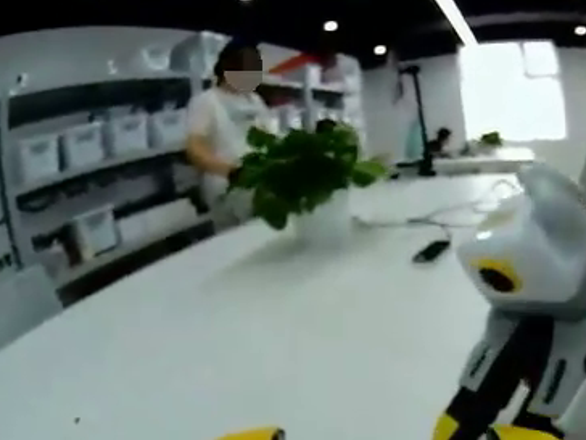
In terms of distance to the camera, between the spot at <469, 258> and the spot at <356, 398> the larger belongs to the spot at <356, 398>.
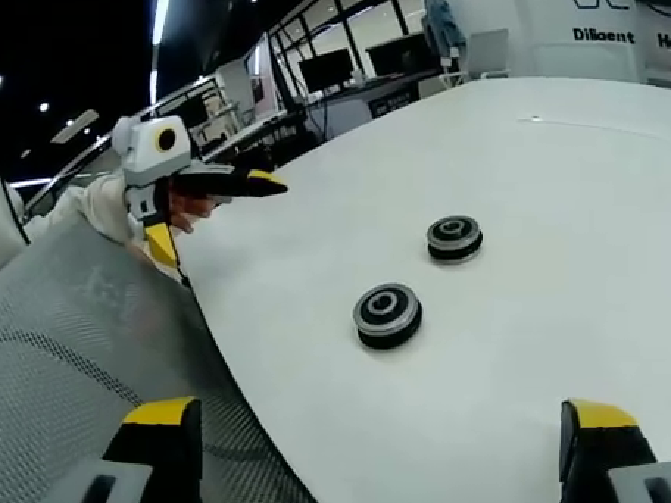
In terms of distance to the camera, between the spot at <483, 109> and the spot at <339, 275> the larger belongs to the spot at <483, 109>.
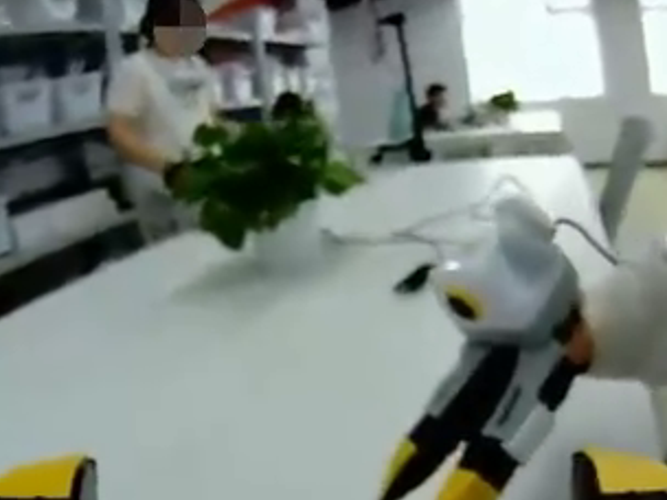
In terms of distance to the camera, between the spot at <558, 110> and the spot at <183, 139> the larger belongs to the spot at <558, 110>.
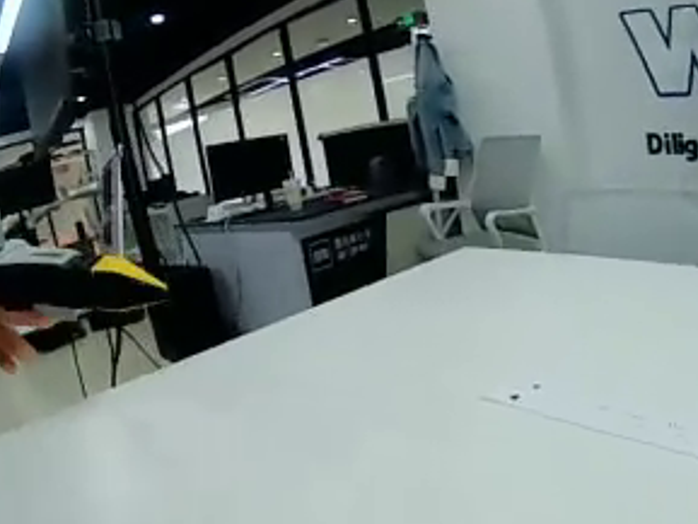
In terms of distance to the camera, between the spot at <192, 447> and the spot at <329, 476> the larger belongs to the spot at <192, 447>.
